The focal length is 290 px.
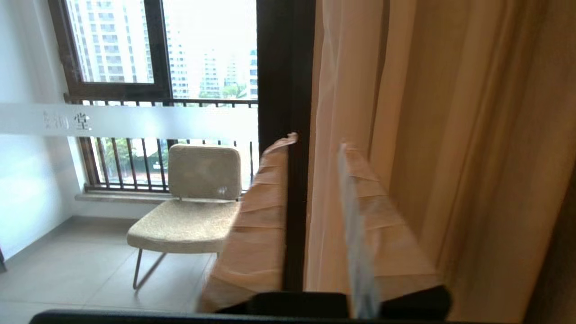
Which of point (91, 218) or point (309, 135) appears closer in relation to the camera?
point (309, 135)

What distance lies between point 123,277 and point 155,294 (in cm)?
27.3

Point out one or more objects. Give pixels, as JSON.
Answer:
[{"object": "curtains", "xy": [450, 113]}]

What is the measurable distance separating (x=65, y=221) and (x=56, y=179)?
1.117 feet

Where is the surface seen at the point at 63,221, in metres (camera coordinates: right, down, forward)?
(-1.703, 0.417, 2.166)

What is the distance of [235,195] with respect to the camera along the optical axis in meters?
1.83

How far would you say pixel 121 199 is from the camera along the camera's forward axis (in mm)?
2169

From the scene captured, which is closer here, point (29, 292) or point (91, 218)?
point (29, 292)

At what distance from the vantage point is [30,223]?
1.90m

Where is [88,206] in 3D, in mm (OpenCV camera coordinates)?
(-1547, 313, 2214)

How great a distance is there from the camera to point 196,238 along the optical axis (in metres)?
1.54

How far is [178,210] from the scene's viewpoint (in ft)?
5.95

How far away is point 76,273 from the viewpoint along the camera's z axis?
1.76 meters

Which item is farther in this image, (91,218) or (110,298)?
(91,218)

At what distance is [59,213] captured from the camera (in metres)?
2.12

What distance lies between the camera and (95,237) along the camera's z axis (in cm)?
208.5

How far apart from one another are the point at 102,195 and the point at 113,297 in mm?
869

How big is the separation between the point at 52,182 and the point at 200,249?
4.482ft
